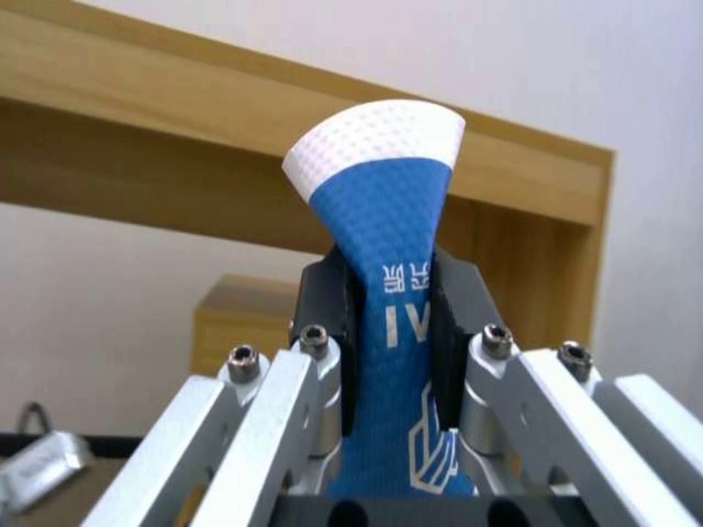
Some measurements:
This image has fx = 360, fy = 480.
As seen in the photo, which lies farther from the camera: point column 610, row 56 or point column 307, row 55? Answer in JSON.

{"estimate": "point column 610, row 56"}

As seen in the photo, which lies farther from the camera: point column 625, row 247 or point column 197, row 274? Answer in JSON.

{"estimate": "point column 625, row 247"}

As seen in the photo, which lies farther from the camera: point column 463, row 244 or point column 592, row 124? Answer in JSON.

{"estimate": "point column 592, row 124"}

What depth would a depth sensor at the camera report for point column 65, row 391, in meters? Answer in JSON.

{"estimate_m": 1.065}

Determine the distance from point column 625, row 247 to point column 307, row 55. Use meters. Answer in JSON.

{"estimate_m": 1.437}

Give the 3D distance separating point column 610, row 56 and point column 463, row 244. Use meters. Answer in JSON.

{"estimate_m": 1.072}

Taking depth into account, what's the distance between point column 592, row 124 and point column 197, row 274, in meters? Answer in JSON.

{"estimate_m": 1.565}

